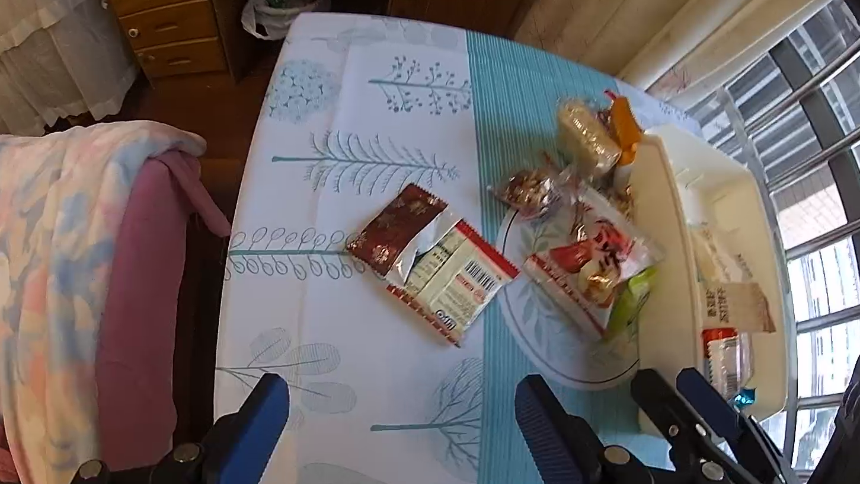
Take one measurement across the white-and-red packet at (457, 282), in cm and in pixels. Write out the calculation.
Real size ≈ 6.2 cm
Edges: (424, 254), (485, 306)
Size in pixels = √((485 - 424)² + (306 - 254)²) = 80 px
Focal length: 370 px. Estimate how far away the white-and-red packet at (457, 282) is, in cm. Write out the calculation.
Distance from the camera = focal length · real size / size in pixels = 370 · 6.2 / 80 = 28.7 cm
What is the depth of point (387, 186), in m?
0.30
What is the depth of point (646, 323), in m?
0.29
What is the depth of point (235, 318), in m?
0.26
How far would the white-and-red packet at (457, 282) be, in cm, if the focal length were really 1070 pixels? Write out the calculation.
Distance from the camera = focal length · real size / size in pixels = 1070 · 6.2 / 80 = 82.9 cm
